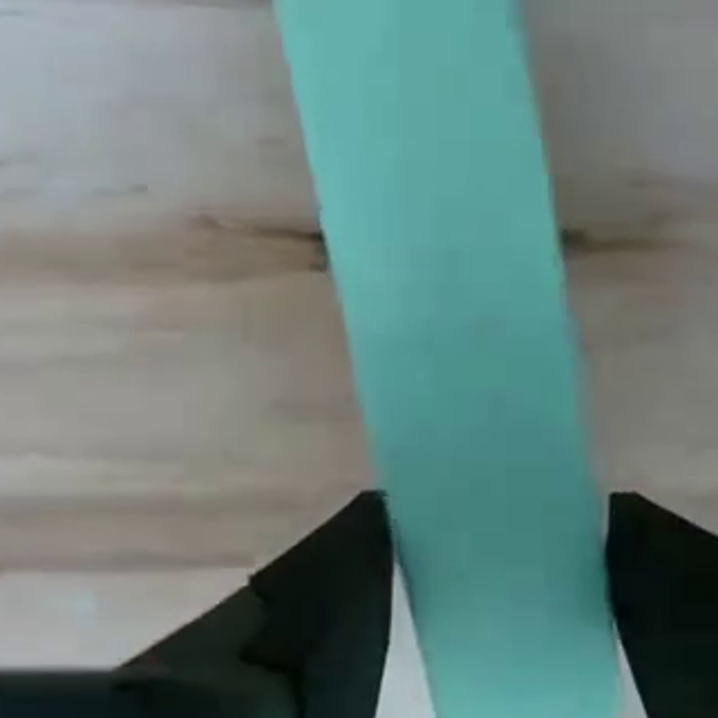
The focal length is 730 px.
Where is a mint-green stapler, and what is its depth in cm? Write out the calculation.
Location: (435, 289)
Opposite edges: (356, 383), (575, 336)
Size in pixels = sqrt((575 - 356)^2 + (383 - 336)^2) = 224 px
True size ≈ 2.9 cm
Distance from the camera = focal length * true size / size in pixels = 730 * 2.9 / 224 = 9.5 cm
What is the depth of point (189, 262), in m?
0.142
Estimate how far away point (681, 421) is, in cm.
16.6
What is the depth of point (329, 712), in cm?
6.7
